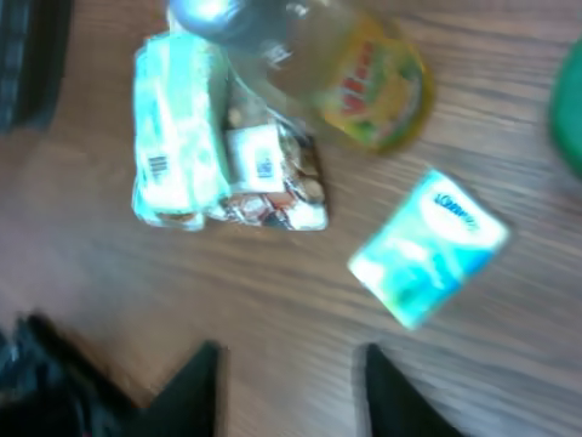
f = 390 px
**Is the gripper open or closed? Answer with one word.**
Open

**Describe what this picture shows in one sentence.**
A blurry view from above shows a brown wood-grain surface with a clear bottle of yellowish contents, some small packets, a blue and white packet, and dark gripper fingers at the bottom edge.

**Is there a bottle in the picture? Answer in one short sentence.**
Yes, there is a bottle near the top of the picture.

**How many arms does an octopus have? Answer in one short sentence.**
An octopus has eight arms.

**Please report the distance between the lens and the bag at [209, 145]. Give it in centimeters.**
About 25.0 cm.

